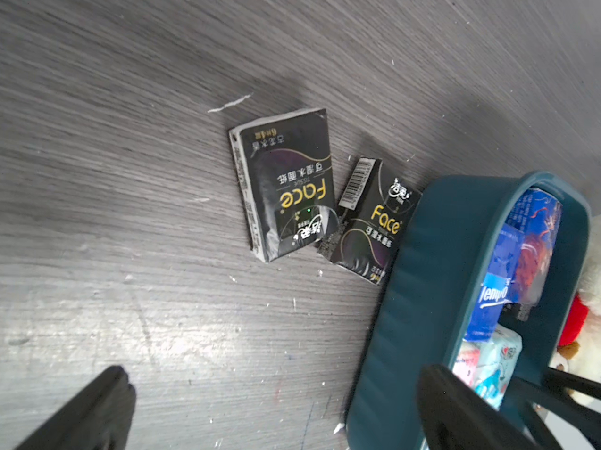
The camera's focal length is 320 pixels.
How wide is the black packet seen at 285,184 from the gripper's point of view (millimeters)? around 47 millimeters
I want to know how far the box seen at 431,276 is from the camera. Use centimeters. around 19.9 centimeters
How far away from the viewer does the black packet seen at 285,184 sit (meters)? around 0.150 meters
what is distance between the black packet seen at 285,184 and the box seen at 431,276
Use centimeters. around 11.8 centimeters
